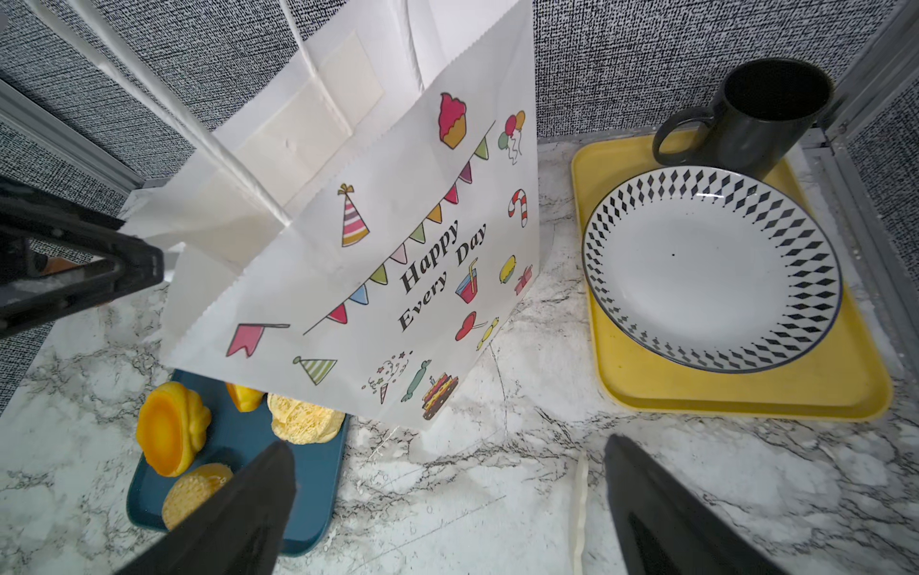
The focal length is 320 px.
[request] Say how far the tool tip is from the yellow tray at (737, 397).
[reply] The yellow tray at (737, 397) is located 327 millimetres from the end effector's fingertips.
[request] To grab the patterned plate at (711, 268), do I steer left or right?
[reply] Relative to the end effector, the patterned plate at (711, 268) falls on the right.
[request] How far ahead of the fingertips is the patterned plate at (711, 268), measured along the gripper's pointing direction?
[reply] Ignoring sideways offset, the patterned plate at (711, 268) is ahead of the fingertips along the tool axis by 243 millimetres.
